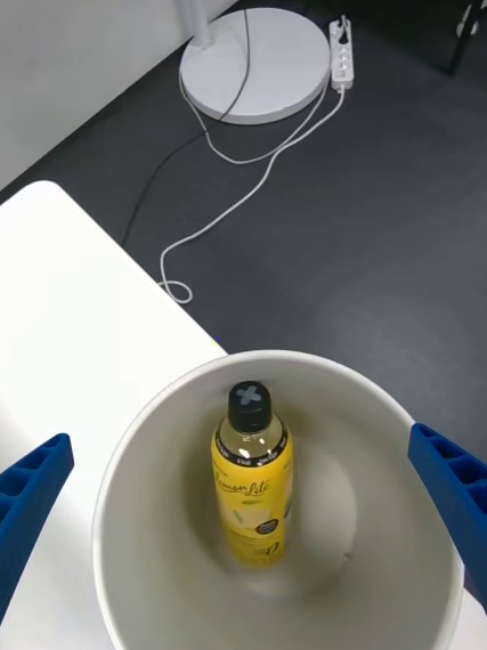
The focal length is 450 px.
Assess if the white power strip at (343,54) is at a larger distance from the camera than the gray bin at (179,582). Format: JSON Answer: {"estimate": true}
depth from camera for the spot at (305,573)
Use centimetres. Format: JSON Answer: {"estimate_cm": 41}
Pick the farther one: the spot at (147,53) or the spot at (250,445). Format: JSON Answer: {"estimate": "spot at (147,53)"}
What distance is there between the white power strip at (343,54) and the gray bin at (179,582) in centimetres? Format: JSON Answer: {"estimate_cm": 180}
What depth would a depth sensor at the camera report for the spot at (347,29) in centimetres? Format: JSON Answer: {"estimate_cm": 166}
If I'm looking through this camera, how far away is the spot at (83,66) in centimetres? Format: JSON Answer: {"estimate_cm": 153}
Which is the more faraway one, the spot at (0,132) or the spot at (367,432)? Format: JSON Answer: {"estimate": "spot at (0,132)"}
